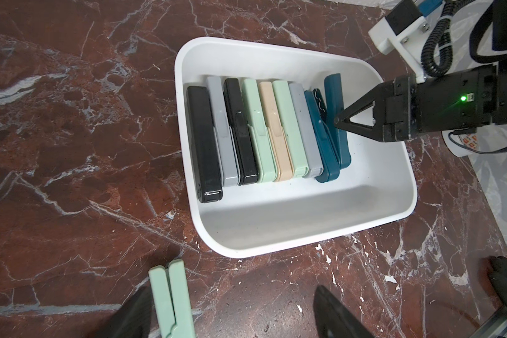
left or right of the gripper, the white storage box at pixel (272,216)? right
What forward distance along the gripper's pointing direction separates the fingertips from the white storage box? In cm, please. Roughly is fine. 19cm
